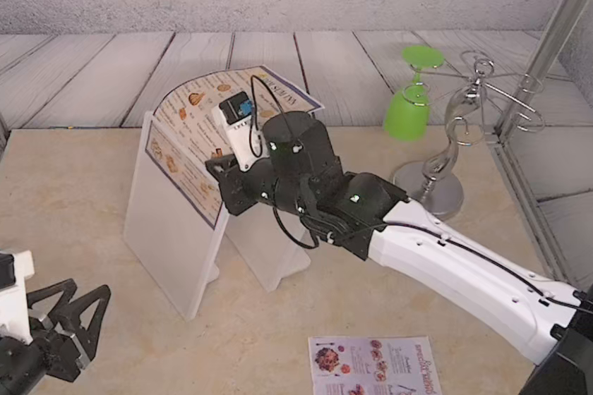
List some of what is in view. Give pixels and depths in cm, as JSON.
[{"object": "small pink food menu", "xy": [380, 380], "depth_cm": 87.0}, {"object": "green plastic wine glass", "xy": [406, 109], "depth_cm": 102.4}, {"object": "silver wire glass holder", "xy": [493, 101], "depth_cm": 91.0}]
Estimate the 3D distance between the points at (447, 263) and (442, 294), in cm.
4.0
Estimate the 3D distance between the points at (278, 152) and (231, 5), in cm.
55.5
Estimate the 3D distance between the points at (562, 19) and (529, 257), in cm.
46.3
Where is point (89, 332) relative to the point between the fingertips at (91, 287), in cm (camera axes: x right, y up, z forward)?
0.9, -3.8, -4.7
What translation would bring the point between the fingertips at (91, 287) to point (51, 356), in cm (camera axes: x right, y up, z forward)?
-1.7, -4.8, -9.2
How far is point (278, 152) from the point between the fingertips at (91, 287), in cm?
26.8
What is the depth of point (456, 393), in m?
0.853
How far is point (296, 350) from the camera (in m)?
0.900
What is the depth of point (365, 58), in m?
1.135
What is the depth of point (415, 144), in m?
1.016
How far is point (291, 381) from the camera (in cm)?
87.1
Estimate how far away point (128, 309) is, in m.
0.955
